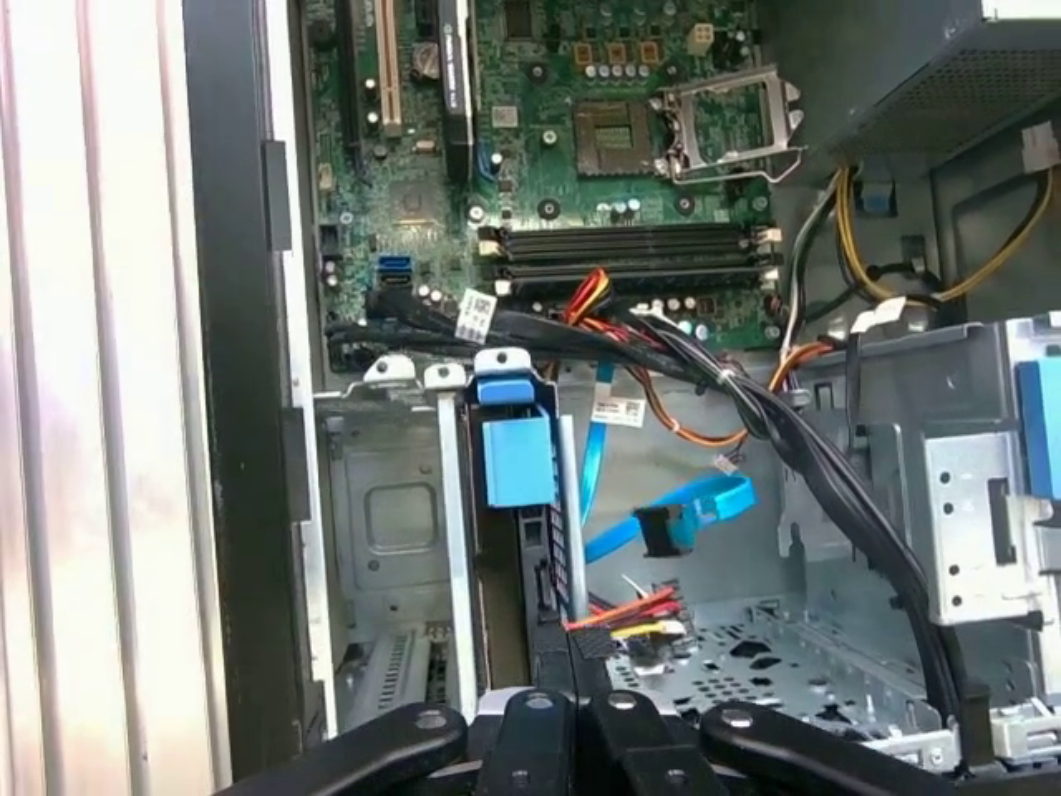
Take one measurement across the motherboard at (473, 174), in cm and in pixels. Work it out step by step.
Real size ≈ 22.7 cm
Edge pixels: (315, 174), (753, 174)
Size in pixels = 753 - 315 = 438 px
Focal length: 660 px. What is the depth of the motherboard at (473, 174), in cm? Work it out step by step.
Distance from the camera = focal length × real size / size in pixels = 660 × 22.7 / 438 = 34.2 cm
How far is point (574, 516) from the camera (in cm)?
21.2
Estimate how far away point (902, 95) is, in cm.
27.8
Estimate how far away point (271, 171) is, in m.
0.18
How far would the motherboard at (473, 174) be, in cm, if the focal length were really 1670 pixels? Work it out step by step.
Distance from the camera = focal length × real size / size in pixels = 1670 × 22.7 / 438 = 86.6 cm
